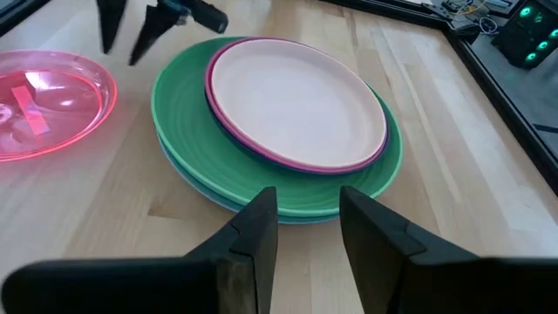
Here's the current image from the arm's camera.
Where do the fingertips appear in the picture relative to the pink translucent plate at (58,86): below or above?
below
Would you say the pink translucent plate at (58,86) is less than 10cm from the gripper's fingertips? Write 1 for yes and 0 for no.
0
